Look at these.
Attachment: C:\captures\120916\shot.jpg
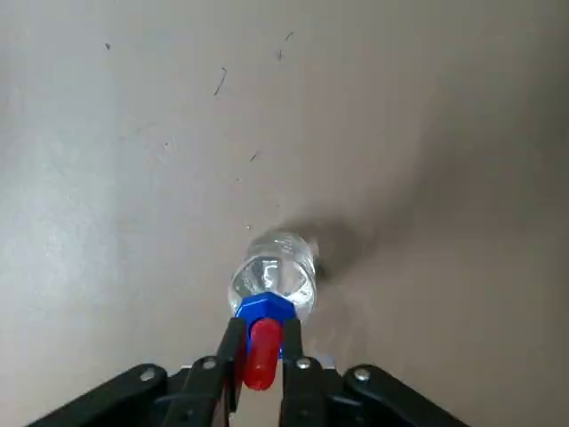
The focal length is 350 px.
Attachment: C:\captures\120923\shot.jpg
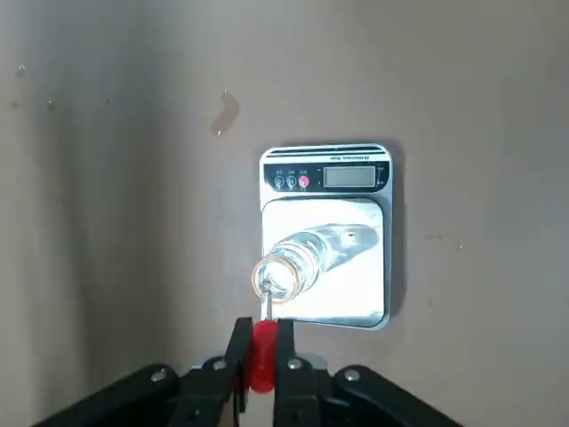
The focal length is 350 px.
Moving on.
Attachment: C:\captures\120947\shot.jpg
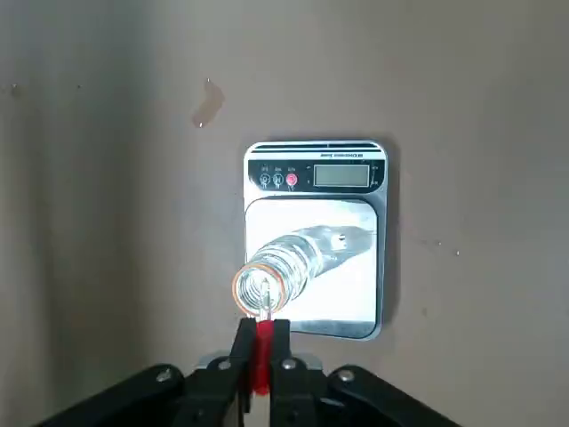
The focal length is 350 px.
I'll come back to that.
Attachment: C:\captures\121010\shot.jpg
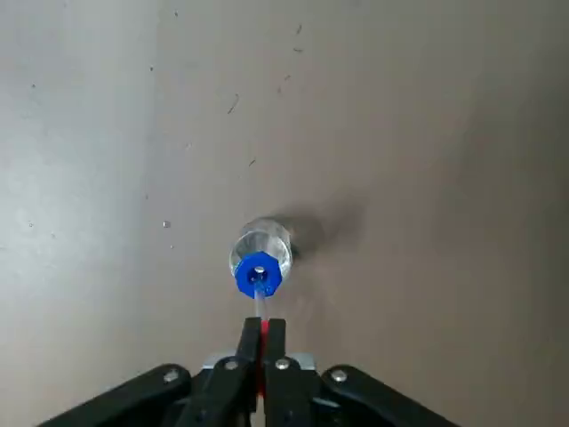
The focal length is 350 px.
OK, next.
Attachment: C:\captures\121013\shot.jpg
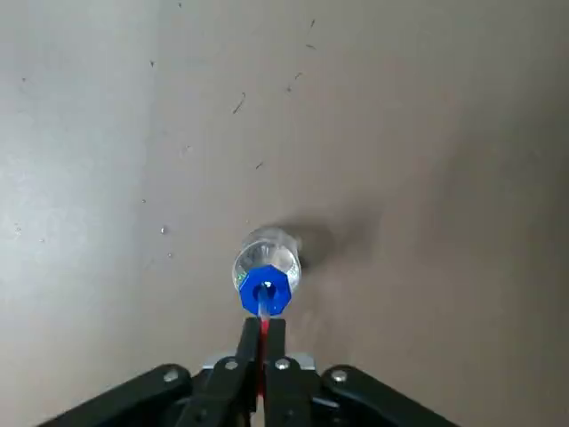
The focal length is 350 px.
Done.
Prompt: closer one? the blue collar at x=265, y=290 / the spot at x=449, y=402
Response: The blue collar at x=265, y=290.

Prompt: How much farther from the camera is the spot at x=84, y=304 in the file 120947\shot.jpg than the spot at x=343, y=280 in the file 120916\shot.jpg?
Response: 20.6 centimetres.

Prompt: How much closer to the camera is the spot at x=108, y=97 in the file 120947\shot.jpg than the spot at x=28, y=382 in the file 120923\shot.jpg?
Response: 18.5 centimetres.

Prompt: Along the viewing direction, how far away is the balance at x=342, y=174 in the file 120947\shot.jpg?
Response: About 34.2 centimetres.

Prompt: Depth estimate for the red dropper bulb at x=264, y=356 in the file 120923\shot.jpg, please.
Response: About 13.4 centimetres.

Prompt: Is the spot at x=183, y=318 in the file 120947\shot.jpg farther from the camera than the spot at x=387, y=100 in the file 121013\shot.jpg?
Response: Yep.

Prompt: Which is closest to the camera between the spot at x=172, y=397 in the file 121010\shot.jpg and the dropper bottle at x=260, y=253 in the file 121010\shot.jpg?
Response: The spot at x=172, y=397 in the file 121010\shot.jpg.

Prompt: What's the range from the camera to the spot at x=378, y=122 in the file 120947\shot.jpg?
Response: About 34.5 centimetres.

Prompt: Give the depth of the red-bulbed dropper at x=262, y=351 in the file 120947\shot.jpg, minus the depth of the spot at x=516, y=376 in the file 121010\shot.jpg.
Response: -27.2 centimetres.

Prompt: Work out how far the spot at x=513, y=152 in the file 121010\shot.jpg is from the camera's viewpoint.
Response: About 35.9 centimetres.

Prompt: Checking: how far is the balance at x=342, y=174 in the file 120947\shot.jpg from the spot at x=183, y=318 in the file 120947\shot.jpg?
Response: About 27.3 centimetres.

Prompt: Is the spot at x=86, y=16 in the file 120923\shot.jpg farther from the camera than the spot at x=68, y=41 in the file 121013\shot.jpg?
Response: Yep.

